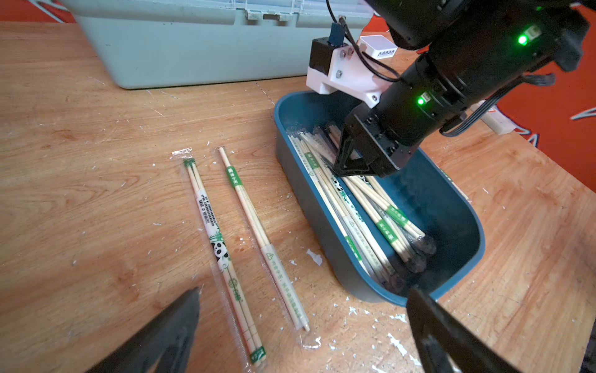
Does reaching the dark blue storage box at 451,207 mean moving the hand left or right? right
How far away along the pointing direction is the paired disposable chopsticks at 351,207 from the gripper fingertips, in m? 0.153 m
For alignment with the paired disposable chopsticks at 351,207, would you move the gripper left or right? right
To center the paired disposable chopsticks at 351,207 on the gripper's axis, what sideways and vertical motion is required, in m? 0.063 m to the right, then 0.055 m down
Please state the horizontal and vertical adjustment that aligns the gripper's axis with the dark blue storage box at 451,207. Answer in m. 0.174 m to the right, then 0.046 m down
